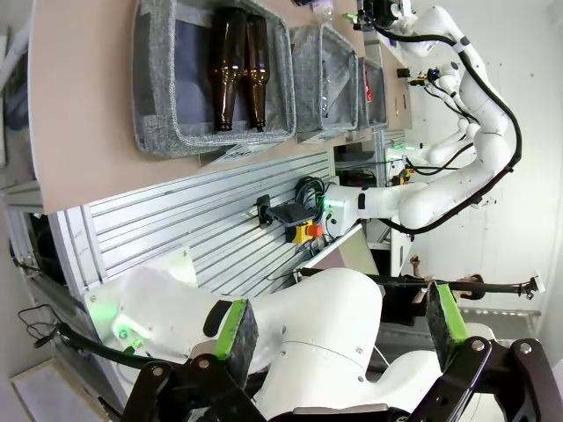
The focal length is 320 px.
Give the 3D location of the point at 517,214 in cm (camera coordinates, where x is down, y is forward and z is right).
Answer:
(-0.8, 257.7, 236.3)

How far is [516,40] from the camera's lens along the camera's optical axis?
2092mm

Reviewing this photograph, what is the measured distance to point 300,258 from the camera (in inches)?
41.31

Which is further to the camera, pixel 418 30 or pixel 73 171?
pixel 418 30

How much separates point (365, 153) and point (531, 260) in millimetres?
2240

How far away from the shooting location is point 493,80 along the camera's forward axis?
2.366 metres

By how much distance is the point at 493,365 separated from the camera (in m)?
0.083

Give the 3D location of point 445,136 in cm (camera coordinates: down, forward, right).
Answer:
(-78.6, 282.3, 163.3)

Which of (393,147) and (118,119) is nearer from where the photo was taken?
(118,119)

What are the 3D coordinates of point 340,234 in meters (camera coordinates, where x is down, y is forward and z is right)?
(0.069, 1.174, 0.222)

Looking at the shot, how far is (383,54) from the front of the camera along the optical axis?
1844 millimetres

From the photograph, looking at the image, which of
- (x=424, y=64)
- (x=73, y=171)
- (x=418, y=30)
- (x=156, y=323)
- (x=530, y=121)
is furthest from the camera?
(x=424, y=64)

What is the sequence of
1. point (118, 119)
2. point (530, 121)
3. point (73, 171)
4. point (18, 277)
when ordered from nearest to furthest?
point (73, 171), point (118, 119), point (18, 277), point (530, 121)

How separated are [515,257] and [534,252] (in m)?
0.221

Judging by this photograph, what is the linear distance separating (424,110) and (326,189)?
7.682ft

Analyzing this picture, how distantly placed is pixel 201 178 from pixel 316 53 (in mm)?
345

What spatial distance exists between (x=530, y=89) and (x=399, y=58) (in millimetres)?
1378

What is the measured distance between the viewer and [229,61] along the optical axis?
42.9 cm

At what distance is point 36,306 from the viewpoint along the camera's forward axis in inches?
39.60

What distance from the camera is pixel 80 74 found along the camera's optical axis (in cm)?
28.0

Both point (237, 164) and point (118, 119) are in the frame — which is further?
point (237, 164)

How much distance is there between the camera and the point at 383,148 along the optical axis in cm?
201.7

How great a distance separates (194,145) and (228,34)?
206mm
